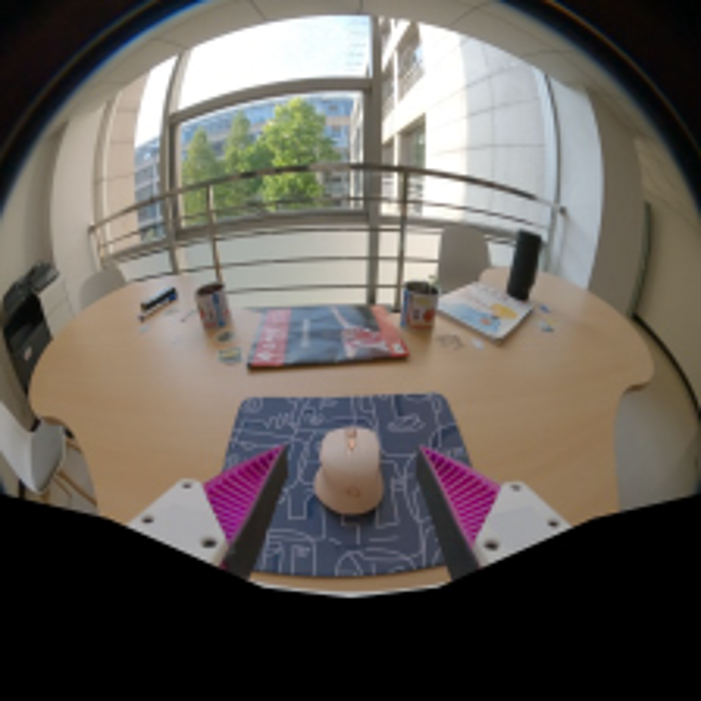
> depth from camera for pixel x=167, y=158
1.28 meters
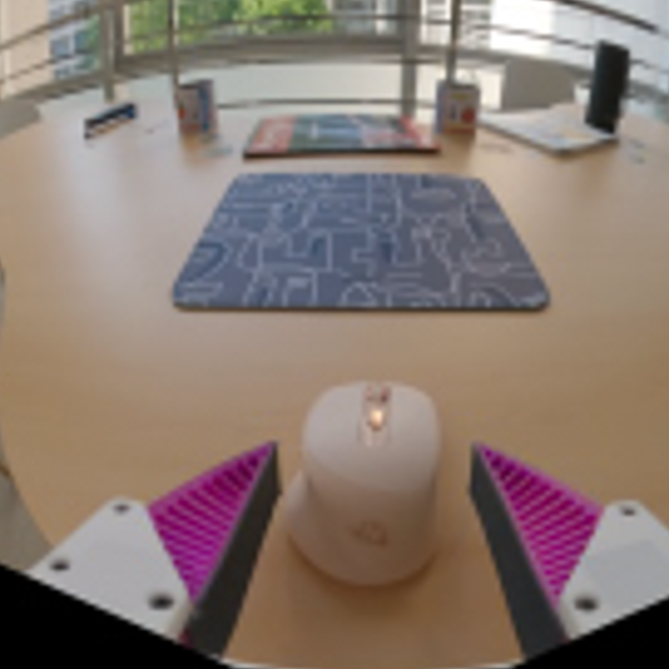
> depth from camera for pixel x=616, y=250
0.37 meters
